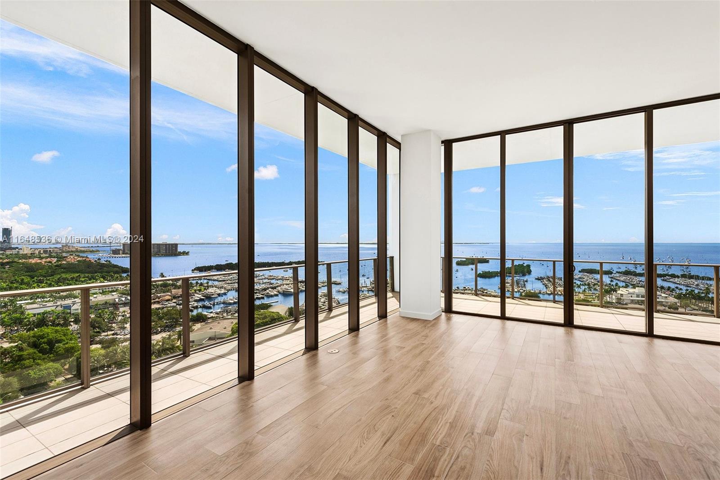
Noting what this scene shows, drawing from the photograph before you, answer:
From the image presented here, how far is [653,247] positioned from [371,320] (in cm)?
397

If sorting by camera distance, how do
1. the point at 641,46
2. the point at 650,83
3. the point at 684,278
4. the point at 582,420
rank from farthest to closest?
the point at 684,278 > the point at 650,83 > the point at 641,46 > the point at 582,420

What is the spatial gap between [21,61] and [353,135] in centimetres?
317

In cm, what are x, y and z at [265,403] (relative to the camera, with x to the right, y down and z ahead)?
(-71, 123, 246)

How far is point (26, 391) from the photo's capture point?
2.34 m

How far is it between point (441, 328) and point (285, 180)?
10.2 feet

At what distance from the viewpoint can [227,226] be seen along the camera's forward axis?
354cm

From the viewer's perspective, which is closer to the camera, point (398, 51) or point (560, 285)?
point (398, 51)

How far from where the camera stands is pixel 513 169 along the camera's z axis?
517cm

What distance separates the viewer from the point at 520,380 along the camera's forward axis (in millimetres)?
2869

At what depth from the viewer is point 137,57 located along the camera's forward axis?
2.12 m

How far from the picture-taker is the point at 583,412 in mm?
2332

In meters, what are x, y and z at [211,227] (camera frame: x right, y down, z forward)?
(-1.69, -0.14, 3.71)

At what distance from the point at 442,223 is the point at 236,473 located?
187 inches

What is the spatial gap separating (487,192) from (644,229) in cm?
207

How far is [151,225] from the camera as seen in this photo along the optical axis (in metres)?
2.15

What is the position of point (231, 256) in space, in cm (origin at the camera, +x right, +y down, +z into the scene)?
(-141, 18, 358)

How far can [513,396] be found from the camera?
257 cm

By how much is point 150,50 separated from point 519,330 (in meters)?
4.98

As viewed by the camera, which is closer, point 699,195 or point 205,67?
point 205,67

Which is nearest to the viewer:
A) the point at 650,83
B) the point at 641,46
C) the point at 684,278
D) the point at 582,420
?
the point at 582,420

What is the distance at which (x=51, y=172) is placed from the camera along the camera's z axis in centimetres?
246

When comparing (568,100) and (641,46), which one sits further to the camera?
(568,100)
